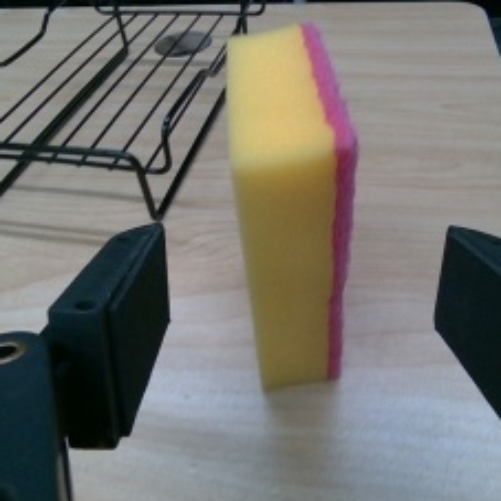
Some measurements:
At its longest, the yellow-and-pink sponge measures roughly 5 in.
From the image, the width of the yellow-and-pink sponge is estimated at 1 in.
The depth of the yellow-and-pink sponge is 5 in.
